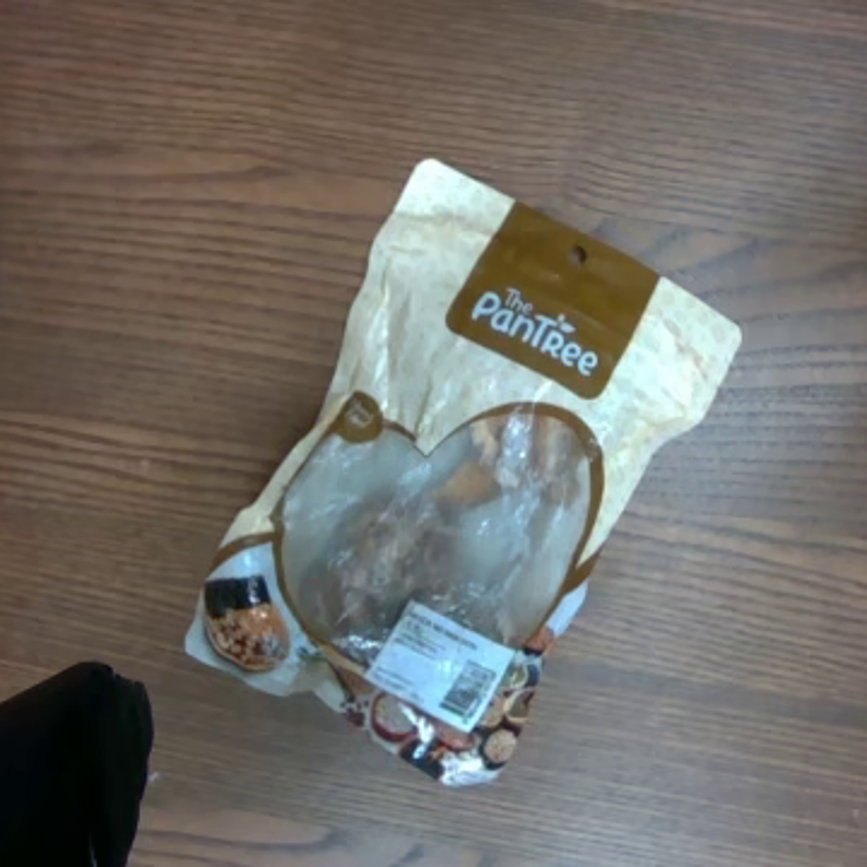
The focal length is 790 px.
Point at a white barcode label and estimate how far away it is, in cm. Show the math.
Pixel: (439, 665)
Opposite edges: (387, 638), (492, 693)
Span in pixels = √((492 - 387)² + (693 - 638)²) = 119 px
True span ≈ 4.8 cm
Depth = focal length × true span / span in pixels = 790 × 4.8 / 119 = 31.9 cm
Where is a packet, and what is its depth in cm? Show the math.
Pixel: (535, 360)
Opposite edges: (342, 714), (586, 236)
Span in pixels = √((586 - 342)² + (714 - 236)²) = 537 px
True span ≈ 21.9 cm
Depth = focal length × true span / span in pixels = 790 × 21.9 / 537 = 32.2 cm
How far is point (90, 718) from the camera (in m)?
0.087
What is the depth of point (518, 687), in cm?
32.2
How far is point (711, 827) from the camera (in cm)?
34.1
